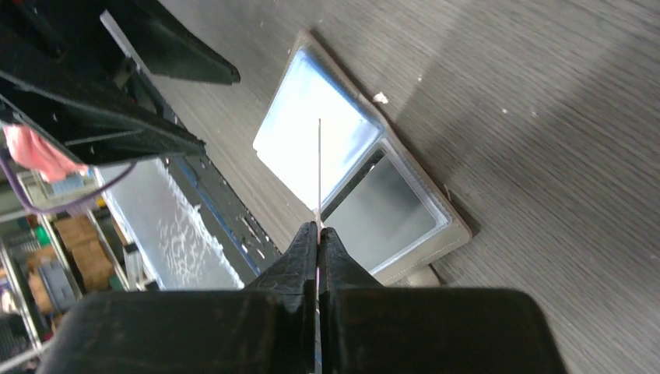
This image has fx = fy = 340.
camera depth of point (428, 128) (cm)	17.7
camera depth of point (144, 354) (cm)	3.1
camera depth of point (204, 221) (cm)	43.3
camera depth of point (260, 48) (cm)	25.4
camera depth of point (26, 277) (cm)	317.8
camera depth of point (58, 234) (cm)	355.9
point (205, 107) observed depth (cm)	34.7
